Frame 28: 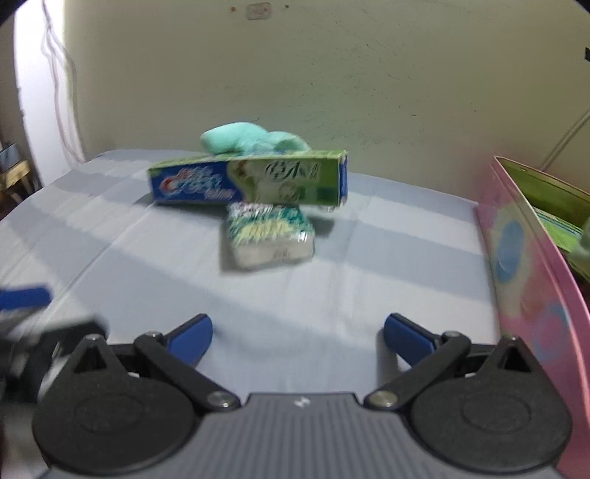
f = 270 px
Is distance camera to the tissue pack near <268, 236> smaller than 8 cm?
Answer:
no
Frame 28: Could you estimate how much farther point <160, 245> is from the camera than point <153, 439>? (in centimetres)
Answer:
about 16.1 cm
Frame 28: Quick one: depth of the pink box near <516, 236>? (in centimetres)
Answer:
about 16.0 cm
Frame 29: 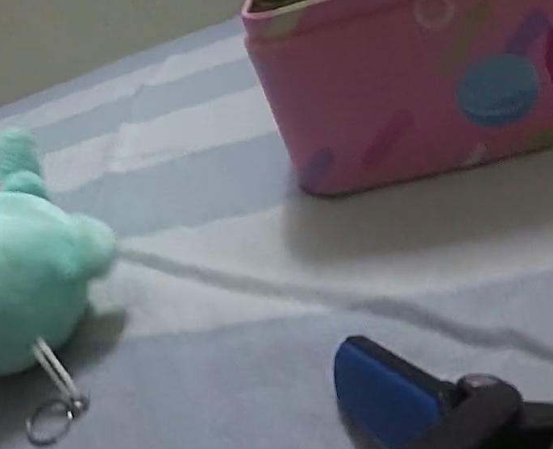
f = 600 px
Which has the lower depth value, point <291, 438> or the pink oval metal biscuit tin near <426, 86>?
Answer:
point <291, 438>
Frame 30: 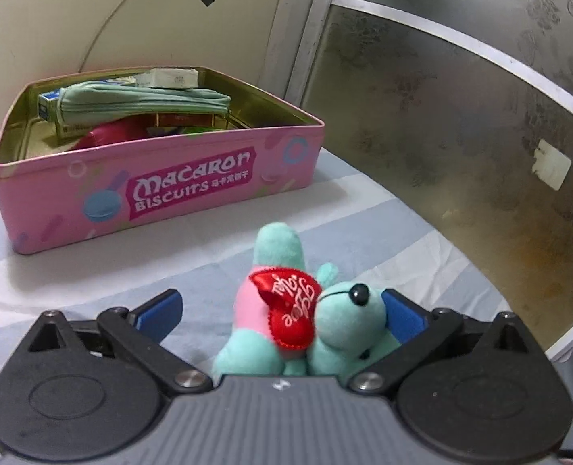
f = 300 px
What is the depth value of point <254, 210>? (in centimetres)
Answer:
about 25.1 cm
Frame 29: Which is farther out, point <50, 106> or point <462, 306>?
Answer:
point <50, 106>
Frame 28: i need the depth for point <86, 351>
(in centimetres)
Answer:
about 6.5 cm
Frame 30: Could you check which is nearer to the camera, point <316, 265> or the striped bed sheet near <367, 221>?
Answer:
point <316, 265>
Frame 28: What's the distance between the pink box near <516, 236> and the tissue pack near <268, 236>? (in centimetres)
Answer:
about 18.0 cm
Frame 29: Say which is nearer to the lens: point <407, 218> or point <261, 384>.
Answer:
point <261, 384>
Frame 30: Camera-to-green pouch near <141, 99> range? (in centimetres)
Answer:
about 22.0 cm
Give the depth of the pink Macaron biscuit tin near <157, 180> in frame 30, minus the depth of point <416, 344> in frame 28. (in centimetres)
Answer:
8.7 cm
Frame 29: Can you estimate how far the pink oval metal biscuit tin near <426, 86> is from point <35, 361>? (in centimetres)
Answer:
about 16.8 cm
